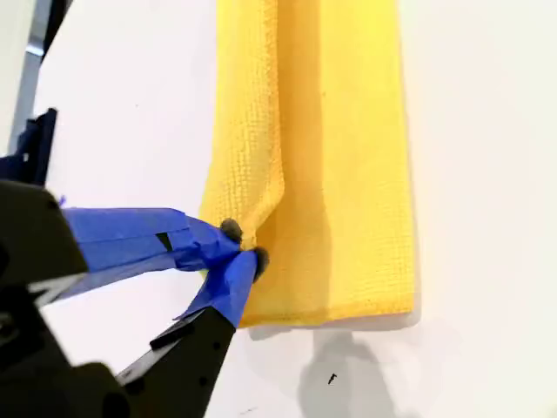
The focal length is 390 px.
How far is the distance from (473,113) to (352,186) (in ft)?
0.173

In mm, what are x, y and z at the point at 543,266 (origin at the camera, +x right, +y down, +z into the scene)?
(85, 19, 128)

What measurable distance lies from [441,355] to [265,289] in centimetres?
8.0

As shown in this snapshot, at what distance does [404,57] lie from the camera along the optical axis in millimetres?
171

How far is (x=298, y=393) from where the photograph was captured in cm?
18.9

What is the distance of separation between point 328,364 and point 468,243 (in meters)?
0.083

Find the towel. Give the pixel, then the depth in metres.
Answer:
(340, 173), 0.170 metres

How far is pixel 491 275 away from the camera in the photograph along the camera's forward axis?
139mm

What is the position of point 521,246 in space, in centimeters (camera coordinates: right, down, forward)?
(8.1, 1.3, 13.3)

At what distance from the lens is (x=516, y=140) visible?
138 mm

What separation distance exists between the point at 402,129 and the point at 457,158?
0.024m

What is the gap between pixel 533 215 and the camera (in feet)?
0.432

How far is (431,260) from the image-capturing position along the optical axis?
154mm

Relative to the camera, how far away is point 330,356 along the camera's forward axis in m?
0.180

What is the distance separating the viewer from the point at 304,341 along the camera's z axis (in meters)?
0.191
